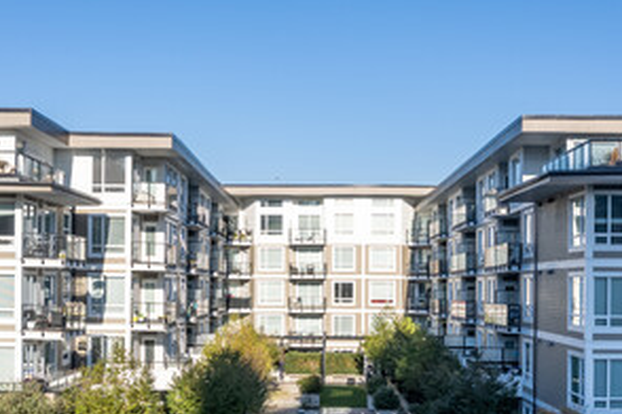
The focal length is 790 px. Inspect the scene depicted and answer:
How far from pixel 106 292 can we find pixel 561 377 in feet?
66.7

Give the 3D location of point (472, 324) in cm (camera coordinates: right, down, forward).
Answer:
(891, 653, 4353)

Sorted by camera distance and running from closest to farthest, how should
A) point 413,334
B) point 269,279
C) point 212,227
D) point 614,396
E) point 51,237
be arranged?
1. point 614,396
2. point 51,237
3. point 413,334
4. point 212,227
5. point 269,279

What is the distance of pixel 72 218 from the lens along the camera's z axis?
1413 inches

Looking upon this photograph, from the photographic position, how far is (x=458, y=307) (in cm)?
4569

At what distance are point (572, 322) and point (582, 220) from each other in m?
3.62

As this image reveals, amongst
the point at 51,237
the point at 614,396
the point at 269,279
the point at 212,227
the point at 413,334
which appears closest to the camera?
the point at 614,396

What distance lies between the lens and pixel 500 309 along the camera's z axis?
118ft

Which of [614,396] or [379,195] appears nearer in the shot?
[614,396]

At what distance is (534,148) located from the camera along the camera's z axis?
115ft

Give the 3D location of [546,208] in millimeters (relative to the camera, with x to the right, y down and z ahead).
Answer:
(9260, 94, 31508)

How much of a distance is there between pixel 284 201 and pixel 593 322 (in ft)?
127

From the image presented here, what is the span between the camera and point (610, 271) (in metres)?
27.0

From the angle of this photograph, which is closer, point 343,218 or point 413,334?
point 413,334

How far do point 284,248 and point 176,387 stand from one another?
31.3 meters

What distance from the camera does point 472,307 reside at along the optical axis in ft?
143

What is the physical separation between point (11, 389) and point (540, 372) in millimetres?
20525

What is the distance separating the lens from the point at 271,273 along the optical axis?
2469 inches

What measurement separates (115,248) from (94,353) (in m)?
5.01

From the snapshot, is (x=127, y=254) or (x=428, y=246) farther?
(x=428, y=246)

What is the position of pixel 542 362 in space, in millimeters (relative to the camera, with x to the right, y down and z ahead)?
(9131, 6177, 31124)

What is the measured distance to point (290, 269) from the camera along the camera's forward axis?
204ft

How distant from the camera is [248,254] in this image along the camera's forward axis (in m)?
62.9
